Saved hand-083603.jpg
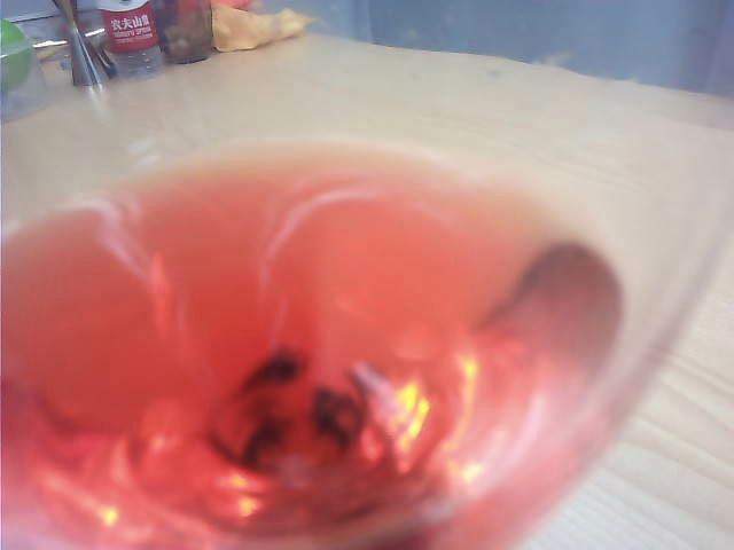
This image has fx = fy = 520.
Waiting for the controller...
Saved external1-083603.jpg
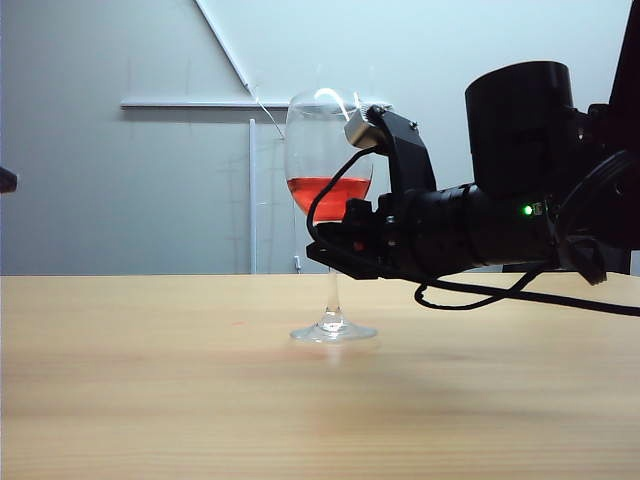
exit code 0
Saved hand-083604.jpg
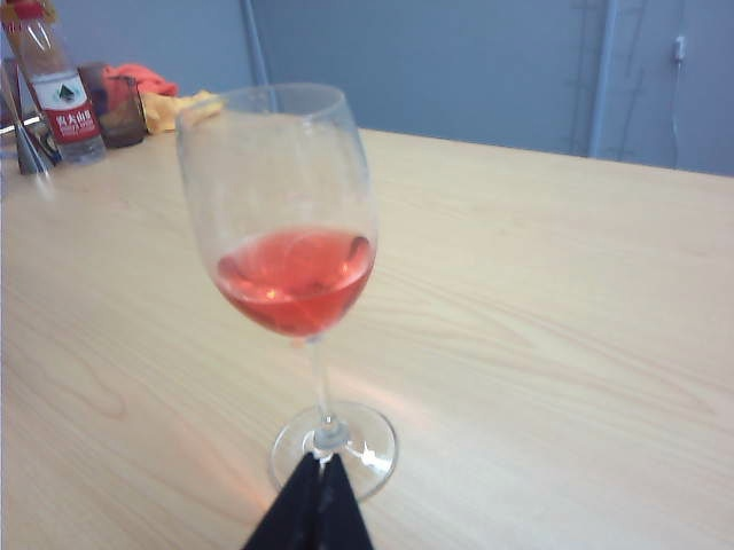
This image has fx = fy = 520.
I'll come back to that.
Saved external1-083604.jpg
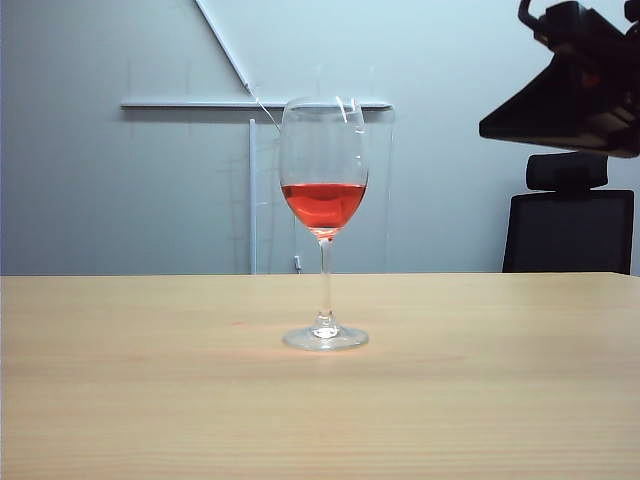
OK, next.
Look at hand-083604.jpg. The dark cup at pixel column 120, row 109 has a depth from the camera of 87.9 cm.
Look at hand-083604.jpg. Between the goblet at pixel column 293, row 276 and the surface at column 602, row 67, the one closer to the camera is the goblet at pixel column 293, row 276.
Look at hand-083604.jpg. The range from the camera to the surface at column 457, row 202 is 58.5 cm.
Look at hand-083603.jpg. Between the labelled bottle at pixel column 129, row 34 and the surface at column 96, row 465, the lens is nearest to the surface at column 96, row 465.
